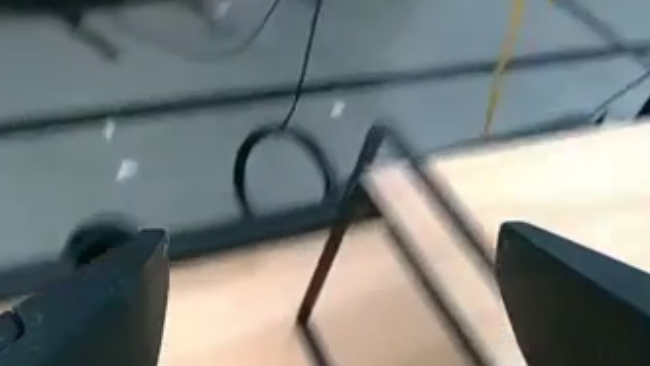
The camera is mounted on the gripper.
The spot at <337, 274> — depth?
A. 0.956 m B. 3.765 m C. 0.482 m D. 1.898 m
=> C
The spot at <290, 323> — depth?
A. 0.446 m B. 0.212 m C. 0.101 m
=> A
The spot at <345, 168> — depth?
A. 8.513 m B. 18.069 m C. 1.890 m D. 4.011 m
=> C
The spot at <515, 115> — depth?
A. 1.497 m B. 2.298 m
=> B
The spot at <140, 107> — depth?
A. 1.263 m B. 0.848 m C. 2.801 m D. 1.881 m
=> D
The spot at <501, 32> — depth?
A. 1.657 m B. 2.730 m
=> B
